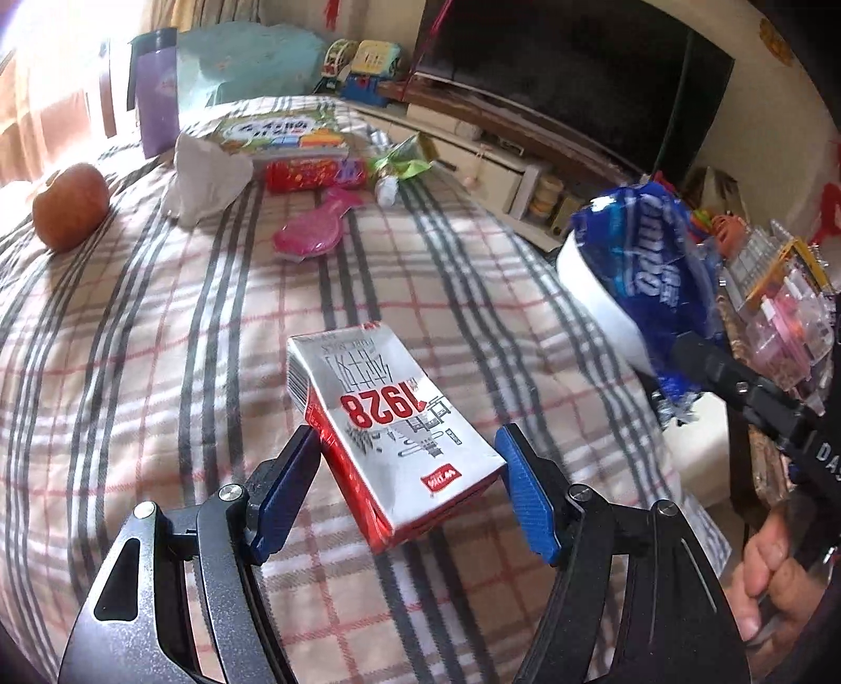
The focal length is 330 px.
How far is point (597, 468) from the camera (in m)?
0.149
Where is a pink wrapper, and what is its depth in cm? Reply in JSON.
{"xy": [310, 237], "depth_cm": 20.1}
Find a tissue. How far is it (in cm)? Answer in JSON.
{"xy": [207, 175], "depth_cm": 19.2}
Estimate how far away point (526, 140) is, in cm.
88.6
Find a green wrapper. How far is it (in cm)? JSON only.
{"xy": [402, 166], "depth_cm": 26.6}
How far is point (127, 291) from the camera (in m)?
0.157
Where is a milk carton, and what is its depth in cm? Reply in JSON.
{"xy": [391, 431], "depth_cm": 10.1}
